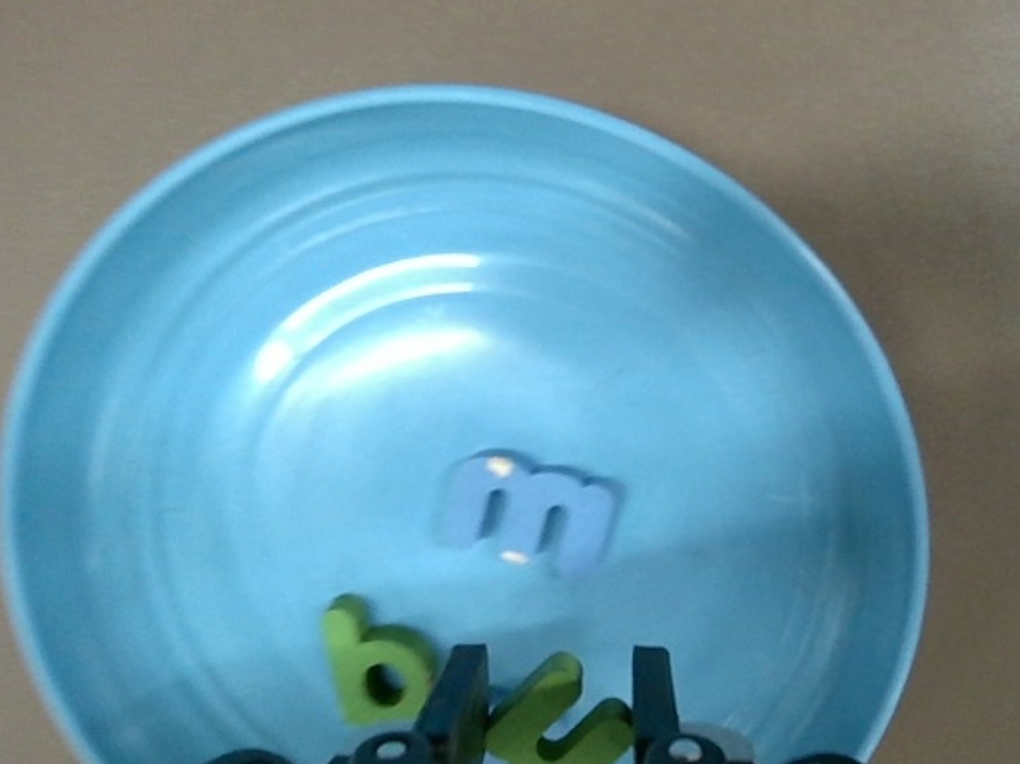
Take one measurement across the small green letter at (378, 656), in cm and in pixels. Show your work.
True size ~ 2.4 cm
Opposite edges: (333, 667), (430, 644)
Size in the image = sqrt((430 - 333)**2 + (667 - 644)**2) = 100 px
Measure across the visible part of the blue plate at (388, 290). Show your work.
True size ~ 18.7 cm
Opposite edges: (3, 457), (904, 412)
Size in the image = sqrt((904 - 3)**2 + (457 - 412)**2) = 902 px
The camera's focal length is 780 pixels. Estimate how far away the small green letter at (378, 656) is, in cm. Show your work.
Distance from the camera = focal length * true size / size in the image = 780 * 2.4 / 100 = 18.7 cm
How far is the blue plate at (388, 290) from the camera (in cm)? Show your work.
Distance from the camera = focal length * true size / size in the image = 780 * 18.7 / 902 = 16.2 cm
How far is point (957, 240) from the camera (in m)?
0.17
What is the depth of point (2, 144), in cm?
17.6
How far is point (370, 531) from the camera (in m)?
0.19
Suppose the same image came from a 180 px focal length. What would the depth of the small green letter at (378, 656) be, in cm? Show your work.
Distance from the camera = focal length * true size / size in the image = 180 * 2.4 / 100 = 4.3 cm
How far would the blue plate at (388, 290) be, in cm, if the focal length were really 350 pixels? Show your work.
Distance from the camera = focal length * true size / size in the image = 350 * 18.7 / 902 = 7.3 cm
